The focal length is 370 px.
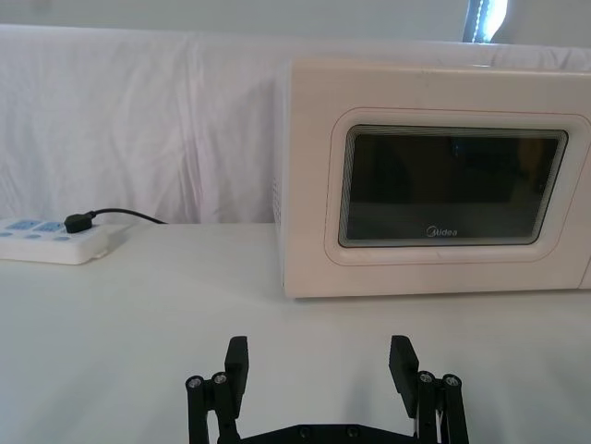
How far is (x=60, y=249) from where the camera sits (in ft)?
1.532

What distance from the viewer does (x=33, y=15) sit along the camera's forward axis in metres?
0.743

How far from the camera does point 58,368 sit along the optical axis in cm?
30.8

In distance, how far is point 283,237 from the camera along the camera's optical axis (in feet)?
1.244

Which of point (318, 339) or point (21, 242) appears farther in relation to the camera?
point (21, 242)

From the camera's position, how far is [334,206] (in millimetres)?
360

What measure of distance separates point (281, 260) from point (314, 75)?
0.200 meters

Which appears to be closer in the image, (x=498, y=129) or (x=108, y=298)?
(x=498, y=129)

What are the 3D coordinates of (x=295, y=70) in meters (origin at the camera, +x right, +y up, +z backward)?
(-0.002, 0.125, -0.302)

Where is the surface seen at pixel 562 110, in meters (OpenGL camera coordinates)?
(0.251, 0.106, -0.344)

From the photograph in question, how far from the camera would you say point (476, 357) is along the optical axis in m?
0.334

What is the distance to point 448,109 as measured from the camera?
13.05 inches

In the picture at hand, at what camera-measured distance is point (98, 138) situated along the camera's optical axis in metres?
0.619

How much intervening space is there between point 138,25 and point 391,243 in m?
0.727

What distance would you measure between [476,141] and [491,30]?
2.226 ft

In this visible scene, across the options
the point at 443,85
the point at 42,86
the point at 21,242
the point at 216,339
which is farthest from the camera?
the point at 42,86

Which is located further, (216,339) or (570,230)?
(570,230)

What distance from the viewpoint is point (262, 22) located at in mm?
805

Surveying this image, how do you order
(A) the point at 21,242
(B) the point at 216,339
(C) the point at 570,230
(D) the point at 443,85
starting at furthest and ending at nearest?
(A) the point at 21,242 → (C) the point at 570,230 → (B) the point at 216,339 → (D) the point at 443,85

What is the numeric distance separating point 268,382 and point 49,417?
0.161 m

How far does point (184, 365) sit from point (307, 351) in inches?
4.35

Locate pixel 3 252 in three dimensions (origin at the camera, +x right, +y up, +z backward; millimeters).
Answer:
(-389, -39, -479)

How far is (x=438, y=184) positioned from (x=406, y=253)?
3.11 inches
